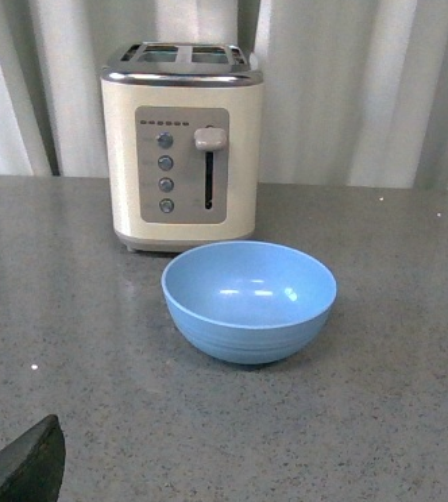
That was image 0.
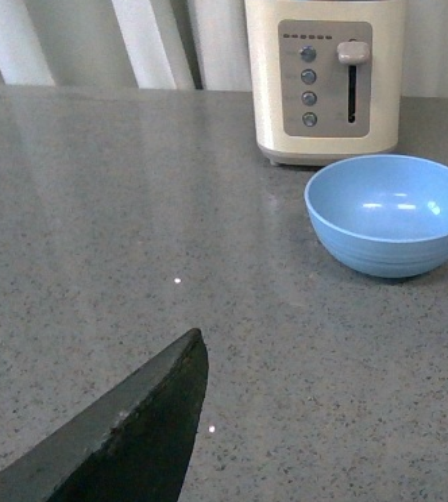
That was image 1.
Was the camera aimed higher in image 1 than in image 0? no
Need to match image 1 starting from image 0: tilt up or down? down
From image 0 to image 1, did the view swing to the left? yes
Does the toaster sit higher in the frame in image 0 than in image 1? no
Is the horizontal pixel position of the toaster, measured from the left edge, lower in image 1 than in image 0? no
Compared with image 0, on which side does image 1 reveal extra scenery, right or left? left
